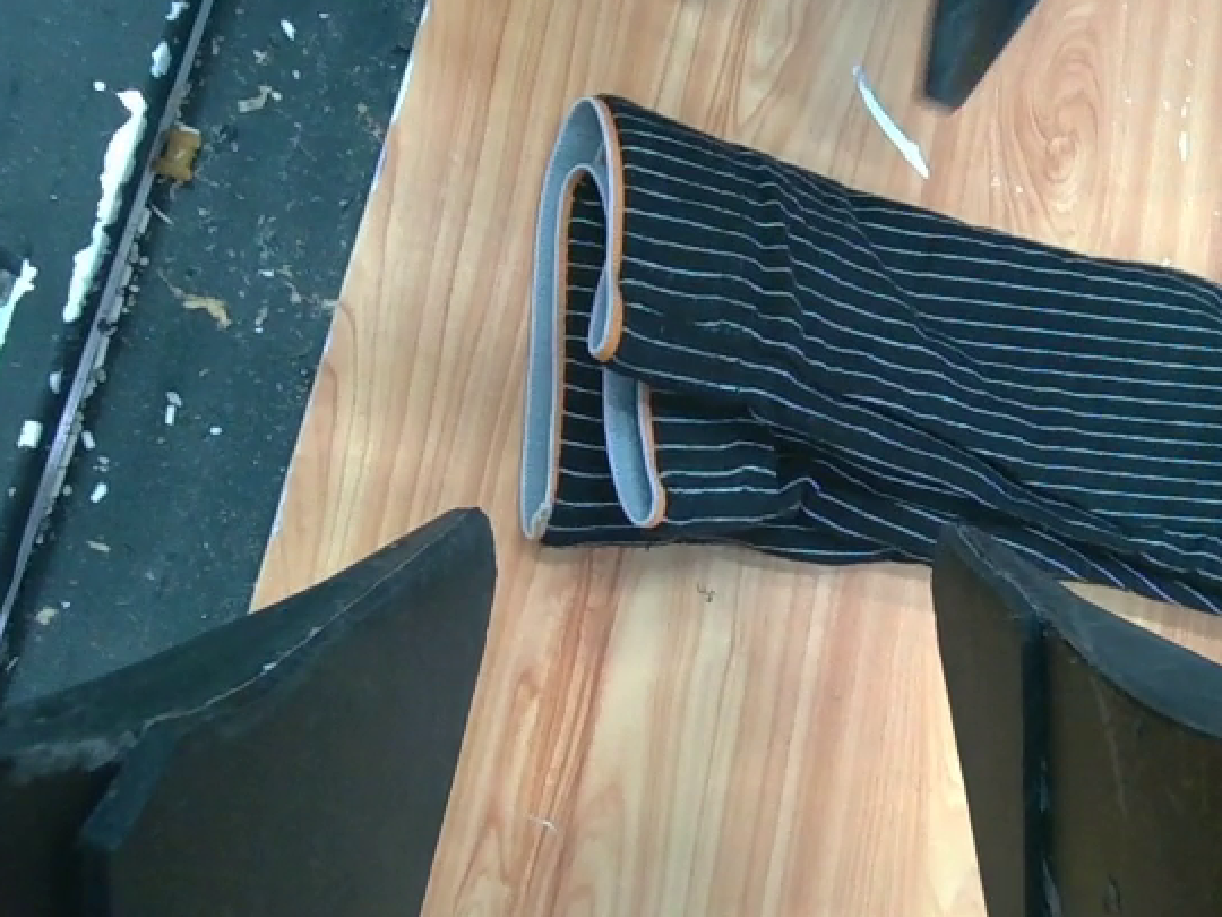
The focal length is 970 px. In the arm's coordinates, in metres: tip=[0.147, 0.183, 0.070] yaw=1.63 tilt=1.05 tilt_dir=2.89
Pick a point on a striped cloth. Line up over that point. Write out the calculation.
Striped cloth: at (840, 374)
Spot straight below the gripper: (639, 540)
Error right in the image ~ 0.041 m
Error up in the image ~ 0.033 m
Image right, in the arm's axes = (cos(yaw), sin(yaw)) = (cos(1.63), sin(1.63)) = (-0.059, 0.998)
Image up, in the arm's axes = (-sin(yaw), cos(yaw)) = (-0.998, -0.059)
Move = error right * image right + error up * image up = 0.041 * (-0.059, 0.998) + 0.033 * (-0.998, -0.059) = (-0.035, 0.039) m
New position = tip + move = (0.147, 0.183) + (-0.035, 0.039) = (0.112, 0.222) m
Length of the move = sqrt((-0.035)**2 + 0.039**2) = 0.052 m
Already lined up (within 0.02 m)? 0.052 >= 0.02, so no
